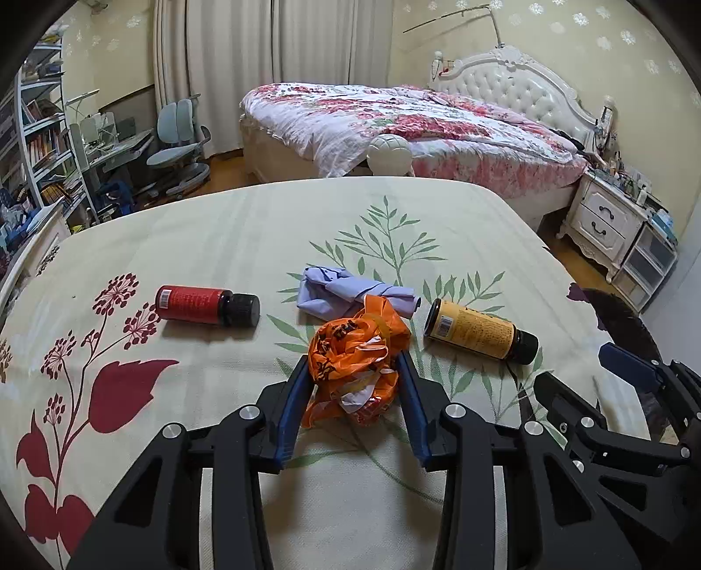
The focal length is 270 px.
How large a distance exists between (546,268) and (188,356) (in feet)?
1.01

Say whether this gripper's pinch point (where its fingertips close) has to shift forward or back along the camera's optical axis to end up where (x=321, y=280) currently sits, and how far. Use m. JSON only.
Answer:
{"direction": "forward", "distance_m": 0.031}

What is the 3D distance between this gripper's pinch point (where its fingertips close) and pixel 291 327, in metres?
0.05

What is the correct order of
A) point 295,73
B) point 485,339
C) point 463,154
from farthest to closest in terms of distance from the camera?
point 295,73 > point 463,154 > point 485,339

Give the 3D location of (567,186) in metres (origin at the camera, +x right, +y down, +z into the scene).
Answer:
(1.256, -0.631, 1.099)

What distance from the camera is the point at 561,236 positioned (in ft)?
4.67

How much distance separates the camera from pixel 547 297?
0.19m

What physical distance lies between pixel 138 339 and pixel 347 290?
15.1 cm

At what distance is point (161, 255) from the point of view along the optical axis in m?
0.21

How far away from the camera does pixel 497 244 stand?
9.14 inches

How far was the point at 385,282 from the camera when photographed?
18.8 cm

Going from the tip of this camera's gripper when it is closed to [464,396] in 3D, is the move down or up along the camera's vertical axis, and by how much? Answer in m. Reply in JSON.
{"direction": "down", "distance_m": 0.020}

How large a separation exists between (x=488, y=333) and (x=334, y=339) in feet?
0.28

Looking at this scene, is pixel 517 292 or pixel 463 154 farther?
pixel 463 154

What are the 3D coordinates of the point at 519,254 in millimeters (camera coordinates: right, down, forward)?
(165, -39, 225)

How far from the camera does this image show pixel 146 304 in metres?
0.17

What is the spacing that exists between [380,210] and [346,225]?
4.6 cm

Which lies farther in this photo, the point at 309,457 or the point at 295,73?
the point at 295,73

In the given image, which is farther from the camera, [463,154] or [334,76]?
[334,76]

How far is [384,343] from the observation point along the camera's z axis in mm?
108

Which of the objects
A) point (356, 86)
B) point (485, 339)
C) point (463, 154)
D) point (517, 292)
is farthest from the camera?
point (356, 86)

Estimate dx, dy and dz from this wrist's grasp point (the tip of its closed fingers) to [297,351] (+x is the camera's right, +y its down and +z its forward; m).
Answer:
(-0.030, -0.003, 0.015)

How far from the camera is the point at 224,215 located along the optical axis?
0.829 ft

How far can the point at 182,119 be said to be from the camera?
1512 millimetres

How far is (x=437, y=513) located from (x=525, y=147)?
1194mm

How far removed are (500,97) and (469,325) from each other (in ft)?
8.38

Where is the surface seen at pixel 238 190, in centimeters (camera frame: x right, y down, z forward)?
(-14.1, -12.9, 29.5)
